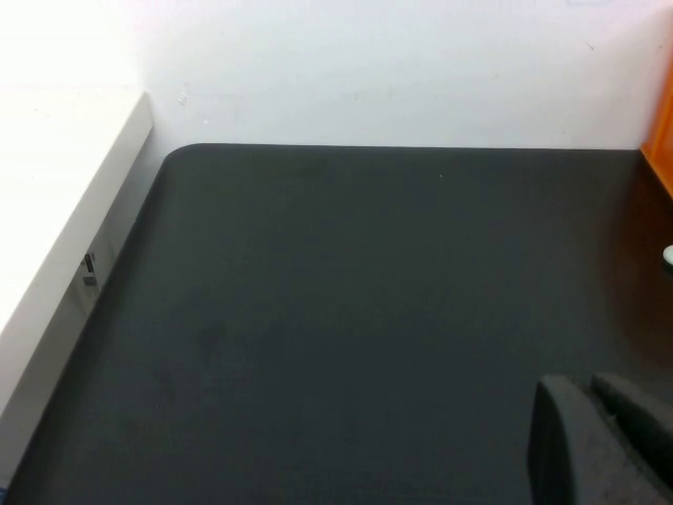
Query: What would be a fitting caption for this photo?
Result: A robot gripper's view of a mostly bare dark surface beside a white wall.
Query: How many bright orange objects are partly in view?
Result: There is one bright orange object, at the right edge.
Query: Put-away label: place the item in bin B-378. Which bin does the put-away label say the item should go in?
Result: The item should go in bin B-378.
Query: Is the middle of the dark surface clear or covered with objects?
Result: The middle of the dark surface is clear.
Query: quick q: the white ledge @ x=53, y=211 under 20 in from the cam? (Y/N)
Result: Y
